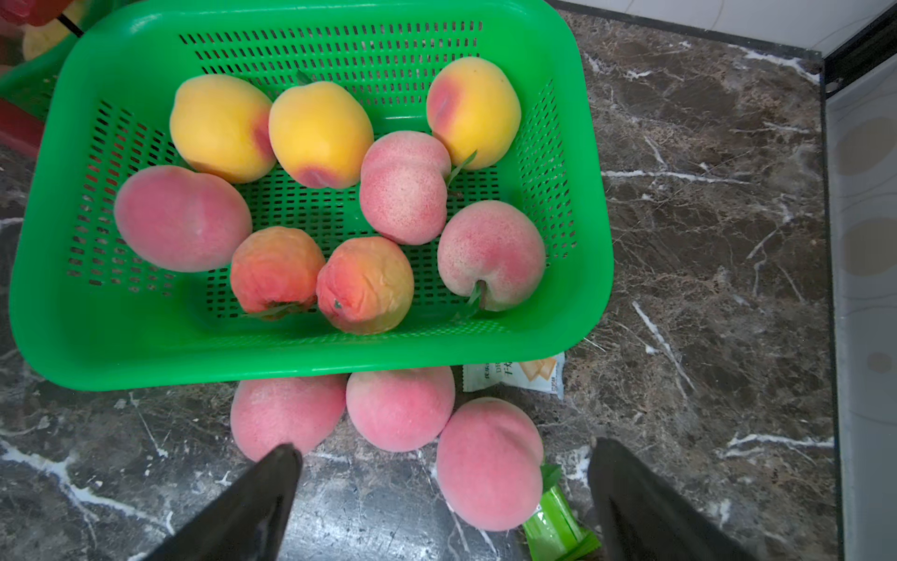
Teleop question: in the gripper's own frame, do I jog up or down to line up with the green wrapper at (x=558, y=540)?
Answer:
down
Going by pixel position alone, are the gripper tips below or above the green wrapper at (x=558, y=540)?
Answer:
Above.
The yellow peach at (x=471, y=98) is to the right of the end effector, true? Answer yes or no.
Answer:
Yes.
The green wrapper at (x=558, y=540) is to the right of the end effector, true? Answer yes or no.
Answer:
Yes.
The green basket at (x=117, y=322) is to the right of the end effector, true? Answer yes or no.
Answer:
No.
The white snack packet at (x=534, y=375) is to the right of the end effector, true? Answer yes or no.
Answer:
Yes.
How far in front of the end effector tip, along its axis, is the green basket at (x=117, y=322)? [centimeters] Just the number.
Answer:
12.1
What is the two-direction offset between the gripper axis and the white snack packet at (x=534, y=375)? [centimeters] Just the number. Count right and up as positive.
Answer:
7.1, -9.8
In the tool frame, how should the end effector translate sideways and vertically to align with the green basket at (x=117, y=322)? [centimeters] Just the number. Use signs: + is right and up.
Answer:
-23.6, -3.8
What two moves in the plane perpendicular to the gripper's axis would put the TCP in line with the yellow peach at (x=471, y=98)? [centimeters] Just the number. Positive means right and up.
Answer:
1.7, 9.5
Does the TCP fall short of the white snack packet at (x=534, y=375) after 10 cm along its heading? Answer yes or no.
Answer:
Yes.
